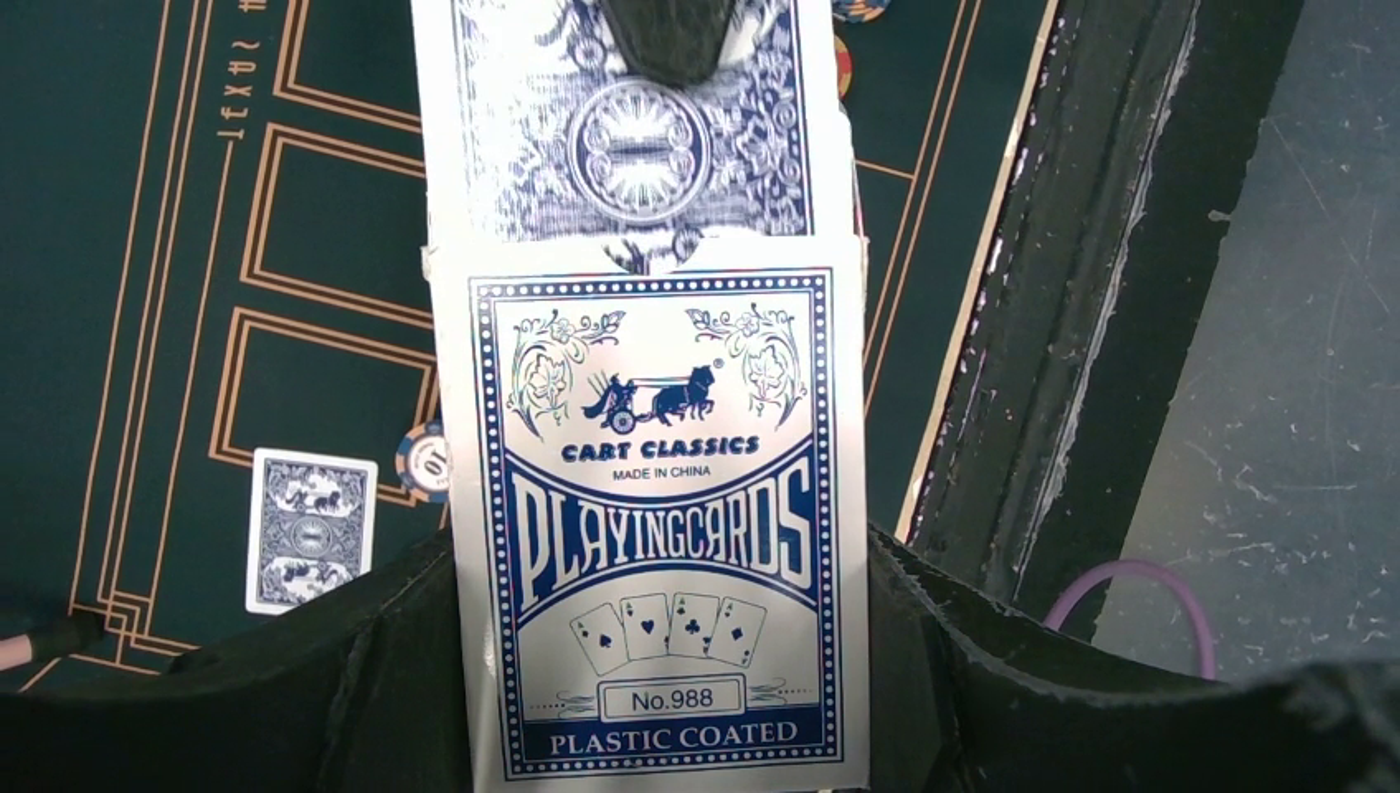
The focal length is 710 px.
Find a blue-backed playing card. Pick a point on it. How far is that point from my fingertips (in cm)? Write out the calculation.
Where the fingertips would meet: at (672, 519), depth ≈ 14.8 cm
Blue-backed playing card: at (312, 488), depth ≈ 36.2 cm
Forward = object depth - fingertip depth = 36.2 - 14.8 = 21.4 cm
Right of the fingertips ≈ -19.7 cm
Down from the fingertips ≈ 2.0 cm
Straight-line distance = √(forward² + right² + down²) = √(21.4² + (-19.7)² + 2.0²) = 29.2 cm
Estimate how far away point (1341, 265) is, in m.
0.356
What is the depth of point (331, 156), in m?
0.344
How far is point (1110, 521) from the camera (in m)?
0.369
